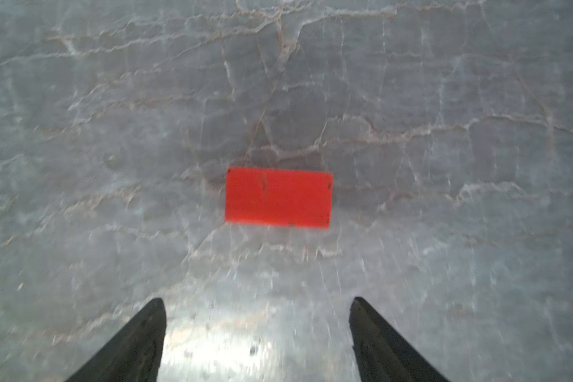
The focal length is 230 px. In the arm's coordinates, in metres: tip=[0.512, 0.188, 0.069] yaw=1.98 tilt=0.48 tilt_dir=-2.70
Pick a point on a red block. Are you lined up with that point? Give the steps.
Red block: pixel (278, 197)
Spot straight below the gripper: (261, 271)
Gap right in the picture ≈ 0.010 m
Gap up in the picture ≈ 0.045 m
Picture right, in the arm's axes = (cos(yaw), sin(yaw)) = (cos(1.98), sin(1.98)) = (-0.398, 0.917)
Picture up, in the arm's axes = (-sin(yaw), cos(yaw)) = (-0.917, -0.398)
Move = gap right × picture right + gap up × picture up = 0.010 × (-0.398, 0.917) + 0.045 × (-0.917, -0.398) = (-0.045, -0.009) m
New position = tip + move = (0.512, 0.188) + (-0.045, -0.009) = (0.467, 0.179) m
Distance to move = √((-0.045)² + (-0.009)²) = 0.046 m
Lined up (within 0.02 m)? 0.046 ≥ 0.02, so no
